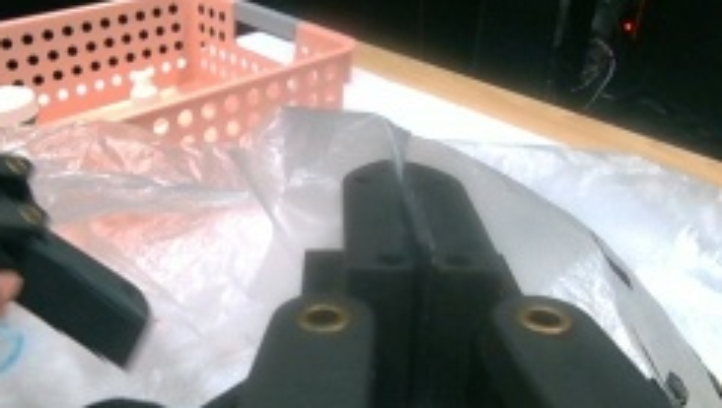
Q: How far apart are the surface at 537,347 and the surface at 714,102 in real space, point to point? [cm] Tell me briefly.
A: The Euclidean distance from the surface at 537,347 to the surface at 714,102 measures 191.7 centimeters.
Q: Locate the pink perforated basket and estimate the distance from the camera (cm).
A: 90,66, 50.3 centimeters
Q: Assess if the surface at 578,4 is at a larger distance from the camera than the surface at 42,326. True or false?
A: True
